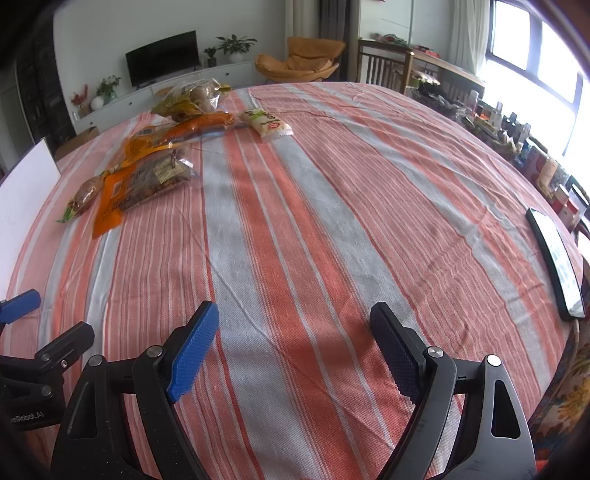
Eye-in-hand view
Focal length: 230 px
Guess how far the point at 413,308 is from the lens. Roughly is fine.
It's roughly 0.12 m from the lens.
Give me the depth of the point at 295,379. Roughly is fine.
Looks like 0.10 m.
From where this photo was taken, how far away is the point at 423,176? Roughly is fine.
Somewhere near 0.20 m.
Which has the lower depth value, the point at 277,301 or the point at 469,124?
I'd say the point at 277,301.
